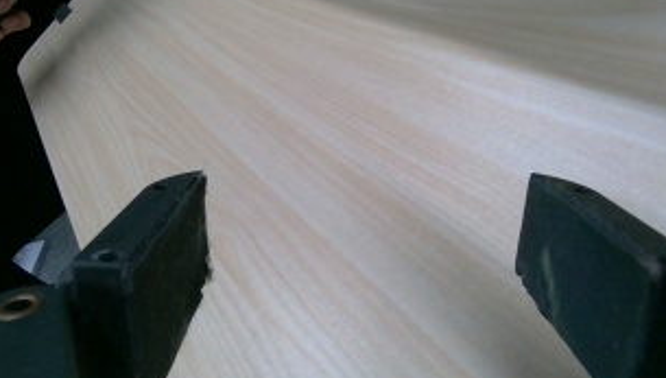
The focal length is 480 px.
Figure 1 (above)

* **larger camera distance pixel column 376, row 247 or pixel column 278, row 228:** pixel column 278, row 228
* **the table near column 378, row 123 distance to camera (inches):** 8.0
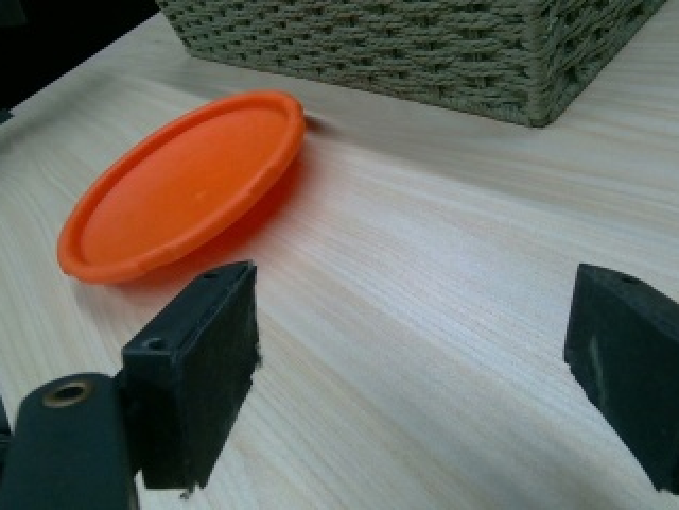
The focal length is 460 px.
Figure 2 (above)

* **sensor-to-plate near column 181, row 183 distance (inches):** 11.2
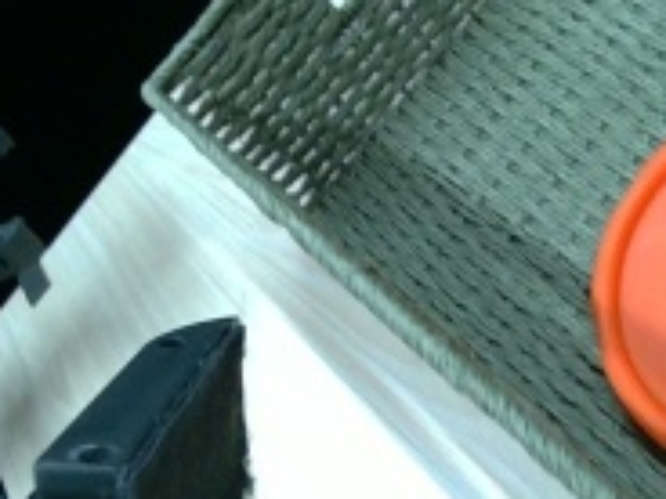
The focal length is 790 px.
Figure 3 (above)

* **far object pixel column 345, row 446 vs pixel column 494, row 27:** pixel column 494, row 27
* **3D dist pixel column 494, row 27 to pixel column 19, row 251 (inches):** 10.5
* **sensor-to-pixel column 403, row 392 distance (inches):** 13.5
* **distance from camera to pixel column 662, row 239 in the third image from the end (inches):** 2.9
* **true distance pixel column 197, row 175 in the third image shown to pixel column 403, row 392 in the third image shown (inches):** 10.0
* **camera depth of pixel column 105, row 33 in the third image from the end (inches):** 17.3
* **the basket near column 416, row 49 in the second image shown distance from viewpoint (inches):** 8.8
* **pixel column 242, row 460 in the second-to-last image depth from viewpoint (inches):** 6.1
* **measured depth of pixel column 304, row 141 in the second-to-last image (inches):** 10.7
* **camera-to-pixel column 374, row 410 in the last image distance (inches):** 13.8
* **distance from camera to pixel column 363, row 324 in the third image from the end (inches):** 6.5
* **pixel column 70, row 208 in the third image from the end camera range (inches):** 12.4
